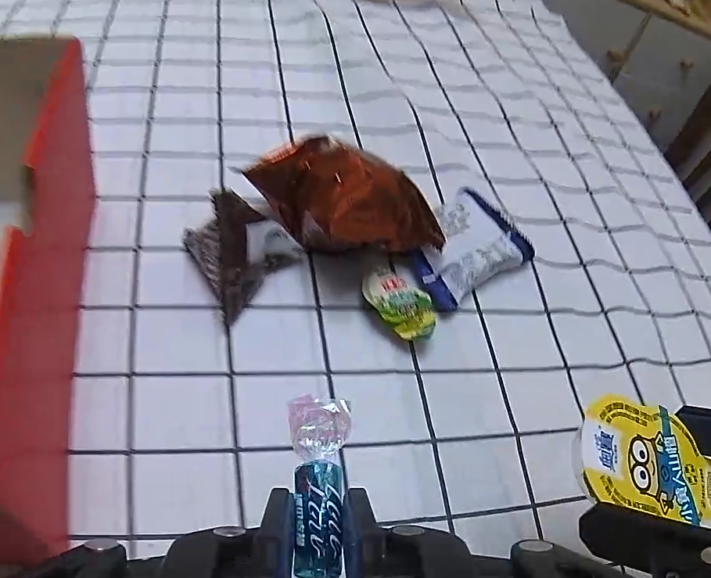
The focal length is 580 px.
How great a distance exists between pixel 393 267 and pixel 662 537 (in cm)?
22.0

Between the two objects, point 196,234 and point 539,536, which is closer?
point 539,536

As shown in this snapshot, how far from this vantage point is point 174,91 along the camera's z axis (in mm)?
386

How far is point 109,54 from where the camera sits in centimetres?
40.0

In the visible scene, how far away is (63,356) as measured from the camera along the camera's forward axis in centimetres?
22.3

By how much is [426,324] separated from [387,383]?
37mm

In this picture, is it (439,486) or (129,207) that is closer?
(439,486)

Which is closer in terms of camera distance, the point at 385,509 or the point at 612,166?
the point at 385,509

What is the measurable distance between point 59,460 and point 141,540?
4.7 centimetres

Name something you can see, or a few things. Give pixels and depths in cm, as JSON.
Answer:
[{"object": "red box", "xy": [41, 342], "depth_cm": 18.6}, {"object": "blue twist-wrapped candy", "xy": [318, 522], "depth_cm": 12.3}, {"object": "brown foil bag", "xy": [346, 199], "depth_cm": 27.6}, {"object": "dark triangular packet", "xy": [234, 249], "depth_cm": 27.0}, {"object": "green-yellow jelly cup", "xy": [401, 304], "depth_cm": 29.8}, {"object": "blue-white packet", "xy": [475, 249], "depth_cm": 33.2}]

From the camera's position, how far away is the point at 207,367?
0.27 metres

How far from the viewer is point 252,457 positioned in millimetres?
245

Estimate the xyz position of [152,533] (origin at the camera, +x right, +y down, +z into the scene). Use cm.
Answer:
(-8.2, 9.8, 21.3)

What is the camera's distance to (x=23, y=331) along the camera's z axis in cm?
16.2

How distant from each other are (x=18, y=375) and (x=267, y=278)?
0.16m

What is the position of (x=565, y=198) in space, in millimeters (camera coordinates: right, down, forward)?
(157, -71, 417)

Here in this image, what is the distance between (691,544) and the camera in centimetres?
12.5

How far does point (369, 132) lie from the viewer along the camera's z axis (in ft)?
1.32
